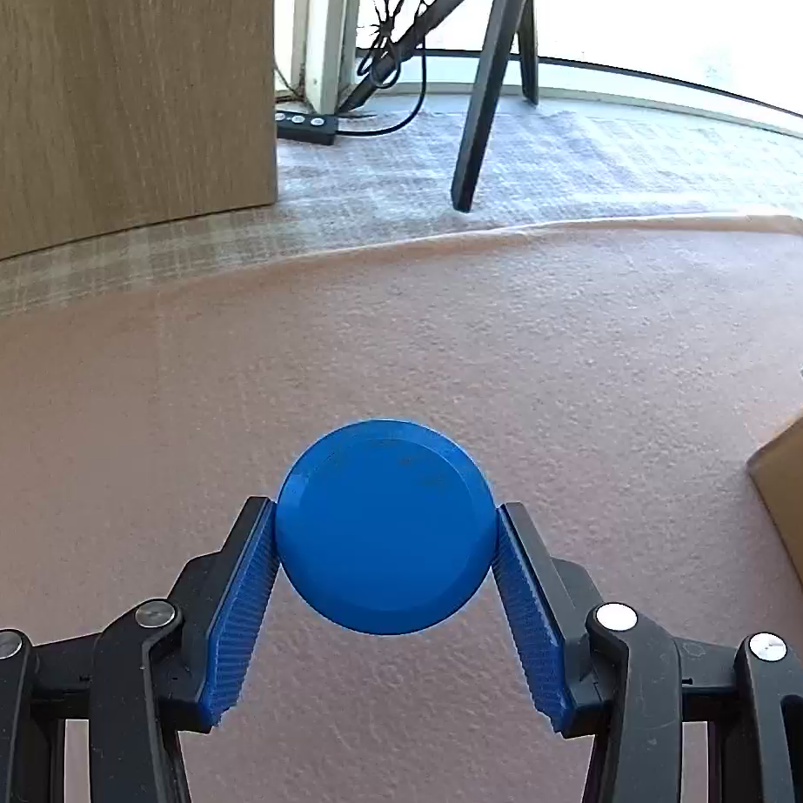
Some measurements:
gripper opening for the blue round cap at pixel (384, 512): 4.7 cm.
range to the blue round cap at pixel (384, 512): 11.0 cm.
